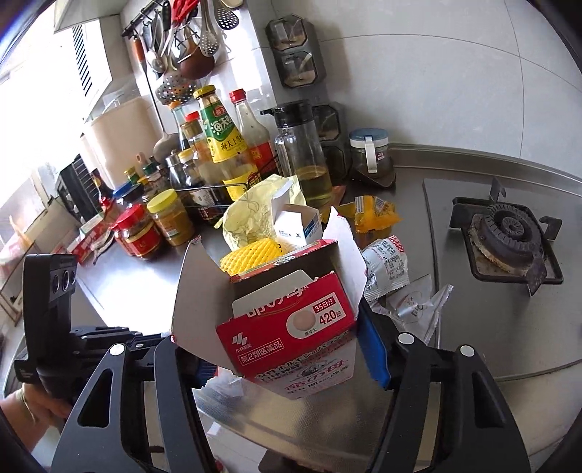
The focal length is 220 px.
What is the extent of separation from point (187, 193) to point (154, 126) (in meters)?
0.356

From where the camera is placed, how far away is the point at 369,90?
1.358ft

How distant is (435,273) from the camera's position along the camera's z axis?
243 millimetres

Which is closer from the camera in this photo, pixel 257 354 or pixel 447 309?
pixel 257 354

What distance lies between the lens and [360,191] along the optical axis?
440 millimetres

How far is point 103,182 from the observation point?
49.6 cm

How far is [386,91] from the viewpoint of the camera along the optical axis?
399 mm

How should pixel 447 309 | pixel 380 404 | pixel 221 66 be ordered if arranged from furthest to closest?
pixel 221 66 → pixel 447 309 → pixel 380 404

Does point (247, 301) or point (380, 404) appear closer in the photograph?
point (247, 301)

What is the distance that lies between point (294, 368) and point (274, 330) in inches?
1.01

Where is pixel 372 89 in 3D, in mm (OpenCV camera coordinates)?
(190, -348, 409)

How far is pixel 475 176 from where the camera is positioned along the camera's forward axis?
0.387 m

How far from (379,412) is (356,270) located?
0.539ft

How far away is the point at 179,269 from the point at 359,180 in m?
0.415

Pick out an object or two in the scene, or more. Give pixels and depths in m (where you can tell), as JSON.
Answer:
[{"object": "orange packet", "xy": [375, 215], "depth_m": 0.298}, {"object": "gas burner", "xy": [509, 233]}, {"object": "oil jug", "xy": [302, 153], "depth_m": 0.355}, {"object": "small white box", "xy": [297, 226], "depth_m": 0.268}]

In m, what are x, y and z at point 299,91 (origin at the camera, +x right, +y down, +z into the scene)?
(0.023, -0.359, 0.459)

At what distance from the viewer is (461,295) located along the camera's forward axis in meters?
0.198

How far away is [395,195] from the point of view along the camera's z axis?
15.72 inches
